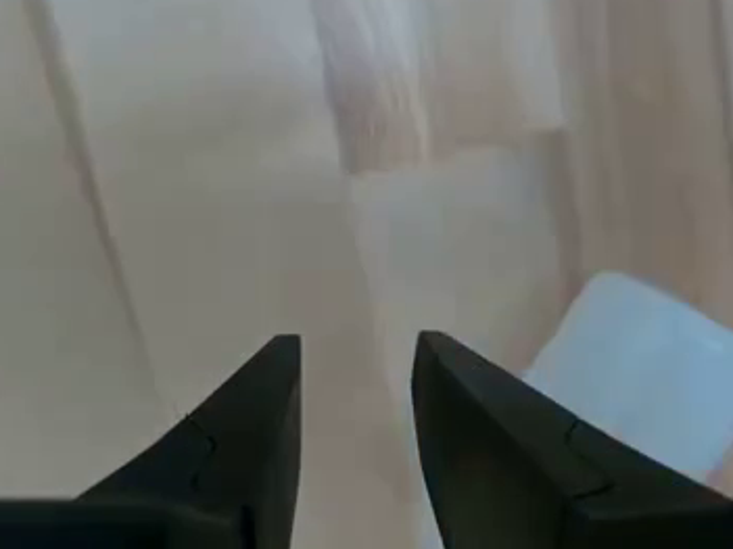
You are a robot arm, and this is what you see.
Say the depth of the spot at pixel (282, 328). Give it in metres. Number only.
0.128
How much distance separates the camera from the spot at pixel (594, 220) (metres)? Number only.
0.138
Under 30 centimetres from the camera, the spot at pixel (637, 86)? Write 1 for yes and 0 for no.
1
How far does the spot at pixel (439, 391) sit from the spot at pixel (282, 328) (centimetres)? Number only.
4.4
